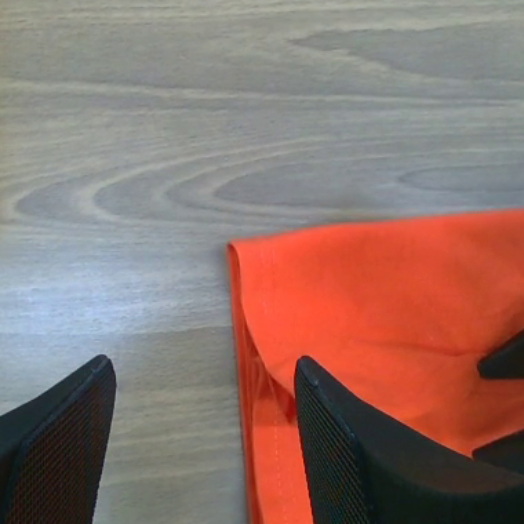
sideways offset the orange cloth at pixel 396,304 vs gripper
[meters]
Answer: It's 0.091 meters to the right.
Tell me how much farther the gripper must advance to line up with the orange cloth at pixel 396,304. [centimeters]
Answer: That'd be 8.6 centimeters.
